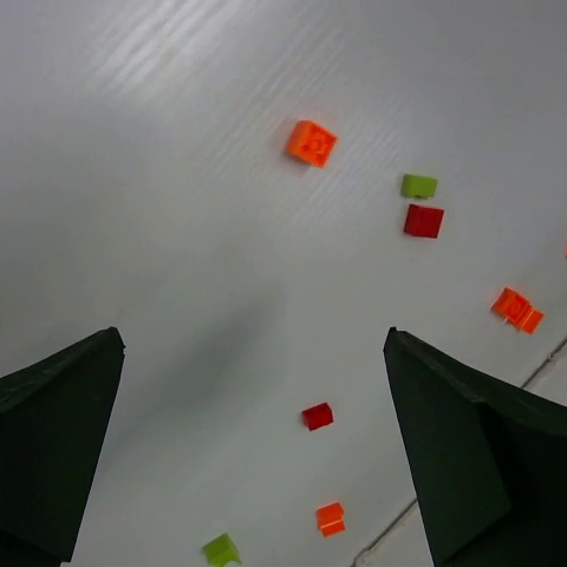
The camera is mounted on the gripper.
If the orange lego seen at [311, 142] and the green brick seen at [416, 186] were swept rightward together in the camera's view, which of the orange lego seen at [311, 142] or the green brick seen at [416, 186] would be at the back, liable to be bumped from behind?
the orange lego
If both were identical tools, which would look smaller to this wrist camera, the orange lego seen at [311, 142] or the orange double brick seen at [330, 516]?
the orange double brick
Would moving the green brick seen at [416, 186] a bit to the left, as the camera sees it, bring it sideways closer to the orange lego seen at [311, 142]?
yes
